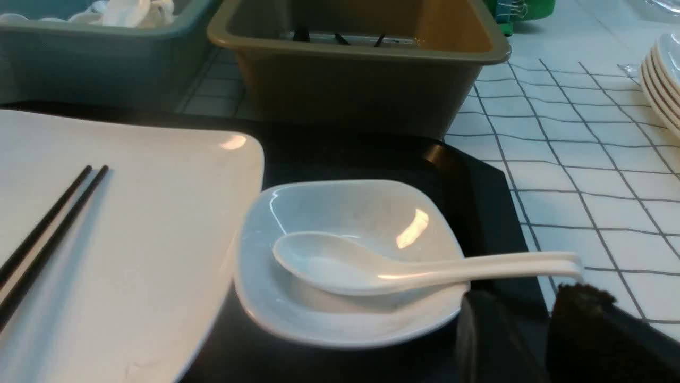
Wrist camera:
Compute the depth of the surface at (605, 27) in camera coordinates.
700 millimeters
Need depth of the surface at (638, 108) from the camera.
521 millimeters
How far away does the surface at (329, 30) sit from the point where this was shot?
611 millimeters
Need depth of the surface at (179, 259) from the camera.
295 millimeters
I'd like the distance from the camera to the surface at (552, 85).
552 millimeters
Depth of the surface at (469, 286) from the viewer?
272 millimeters
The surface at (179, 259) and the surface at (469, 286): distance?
173 millimeters
